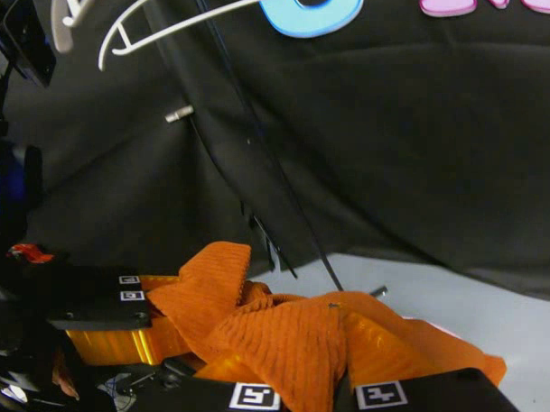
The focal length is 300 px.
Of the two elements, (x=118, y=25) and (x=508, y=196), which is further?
(x=508, y=196)

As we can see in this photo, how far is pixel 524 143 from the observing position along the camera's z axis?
0.405 m

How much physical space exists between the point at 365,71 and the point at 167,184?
83.3cm

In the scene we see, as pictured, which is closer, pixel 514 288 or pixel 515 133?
pixel 515 133

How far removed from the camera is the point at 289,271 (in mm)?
1300

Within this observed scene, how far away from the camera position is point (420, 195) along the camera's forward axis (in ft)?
2.264

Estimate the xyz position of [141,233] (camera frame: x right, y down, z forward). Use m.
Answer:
(-0.561, 0.138, 1.112)

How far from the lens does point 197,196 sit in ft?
3.784

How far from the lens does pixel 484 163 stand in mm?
505

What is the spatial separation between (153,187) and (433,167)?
94.8 cm

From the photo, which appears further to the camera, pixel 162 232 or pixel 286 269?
pixel 286 269

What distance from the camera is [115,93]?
32.81 inches

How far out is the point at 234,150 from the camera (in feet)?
3.472

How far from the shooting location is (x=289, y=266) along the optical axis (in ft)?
4.233

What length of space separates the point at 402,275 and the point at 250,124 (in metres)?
0.816

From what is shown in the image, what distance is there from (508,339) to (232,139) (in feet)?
3.993

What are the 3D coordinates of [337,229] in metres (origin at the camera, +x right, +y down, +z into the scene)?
(0.232, 0.103, 1.064)

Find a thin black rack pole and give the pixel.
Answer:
(244, 109)
